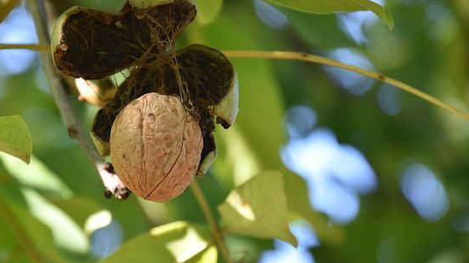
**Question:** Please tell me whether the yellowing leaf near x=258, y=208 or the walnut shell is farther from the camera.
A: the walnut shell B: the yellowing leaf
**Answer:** B

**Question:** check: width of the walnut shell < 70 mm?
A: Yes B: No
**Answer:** A

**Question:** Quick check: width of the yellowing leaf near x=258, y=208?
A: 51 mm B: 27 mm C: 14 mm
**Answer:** B

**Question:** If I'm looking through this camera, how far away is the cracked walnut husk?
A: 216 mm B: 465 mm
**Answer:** B

